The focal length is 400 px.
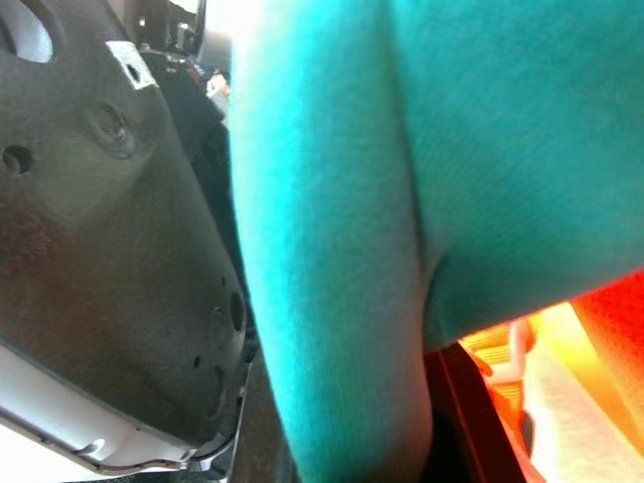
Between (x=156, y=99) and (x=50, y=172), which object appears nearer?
(x=50, y=172)

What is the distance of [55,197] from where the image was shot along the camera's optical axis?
0.144m

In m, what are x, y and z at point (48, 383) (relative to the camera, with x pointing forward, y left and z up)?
(0.135, 0.093, -0.049)

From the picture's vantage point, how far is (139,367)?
0.169 meters

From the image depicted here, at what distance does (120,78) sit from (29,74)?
52mm

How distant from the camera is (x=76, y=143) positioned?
0.523 ft

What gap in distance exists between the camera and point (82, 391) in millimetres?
145

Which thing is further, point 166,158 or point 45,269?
point 166,158

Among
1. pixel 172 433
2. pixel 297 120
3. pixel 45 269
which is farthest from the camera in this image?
pixel 172 433

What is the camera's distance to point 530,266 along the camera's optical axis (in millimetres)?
58

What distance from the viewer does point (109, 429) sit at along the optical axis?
0.158m

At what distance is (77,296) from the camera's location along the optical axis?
0.476 ft

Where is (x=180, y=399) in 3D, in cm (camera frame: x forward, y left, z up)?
(19.1, 6.6, -7.7)

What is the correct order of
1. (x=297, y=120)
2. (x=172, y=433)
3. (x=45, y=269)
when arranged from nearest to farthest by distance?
(x=297, y=120)
(x=45, y=269)
(x=172, y=433)

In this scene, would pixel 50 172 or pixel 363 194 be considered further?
pixel 50 172

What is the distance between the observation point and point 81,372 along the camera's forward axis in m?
0.144

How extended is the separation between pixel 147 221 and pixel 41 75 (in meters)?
0.071

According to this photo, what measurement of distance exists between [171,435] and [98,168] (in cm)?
12.6

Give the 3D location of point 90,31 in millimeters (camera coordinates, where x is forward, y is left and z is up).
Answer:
(189, 110, 102)

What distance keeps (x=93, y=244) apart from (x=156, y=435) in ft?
0.300

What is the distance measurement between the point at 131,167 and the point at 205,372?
0.112 metres

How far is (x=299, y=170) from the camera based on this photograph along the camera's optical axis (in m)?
0.053

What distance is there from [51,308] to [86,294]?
0.047ft
